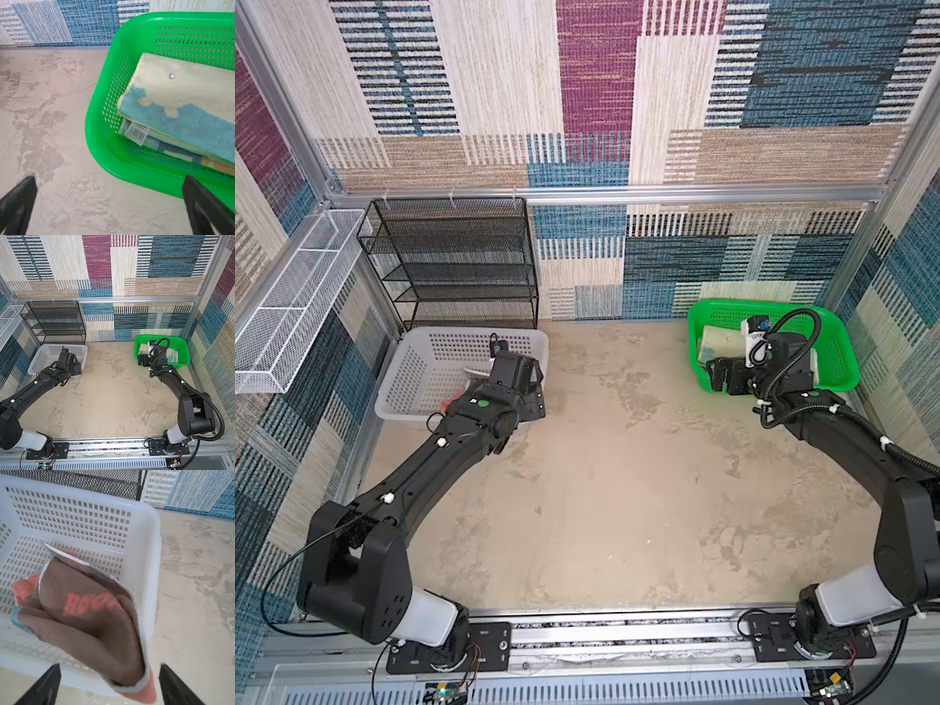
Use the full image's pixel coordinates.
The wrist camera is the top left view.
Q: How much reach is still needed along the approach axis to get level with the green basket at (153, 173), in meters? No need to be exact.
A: I'd say 0.05 meters.
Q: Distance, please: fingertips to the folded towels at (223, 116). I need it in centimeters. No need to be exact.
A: It's 21 centimeters.
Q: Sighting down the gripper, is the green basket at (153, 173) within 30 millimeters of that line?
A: no
